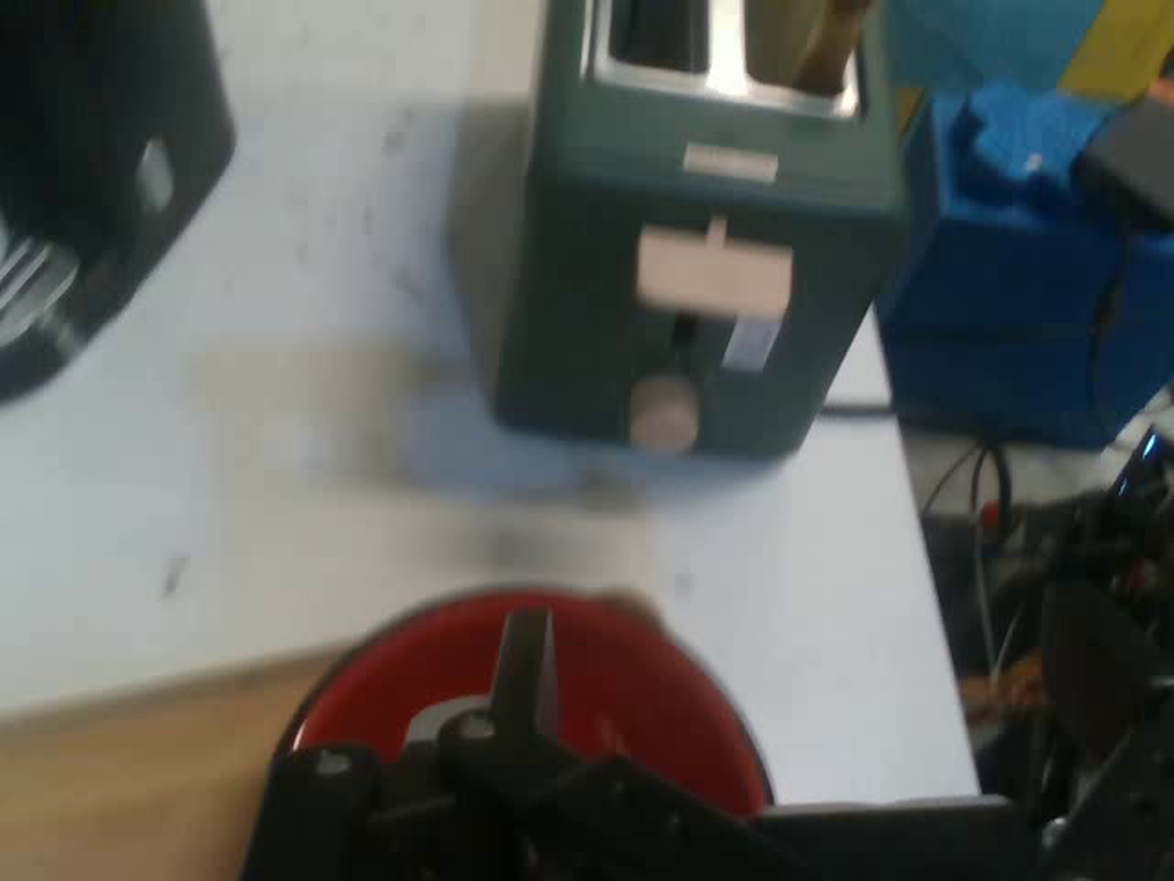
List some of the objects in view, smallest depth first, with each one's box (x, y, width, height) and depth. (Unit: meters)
green toaster: [453, 0, 453, 457]; 0.355 m
red bowl: [279, 591, 491, 226]; 0.374 m
wooden cutting board: [0, 657, 332, 224]; 0.380 m
wooden utensil: [792, 0, 81, 97]; 0.380 m
black appliance: [0, 0, 233, 400]; 0.437 m
blue plastic box: [879, 86, 295, 362]; 1.030 m

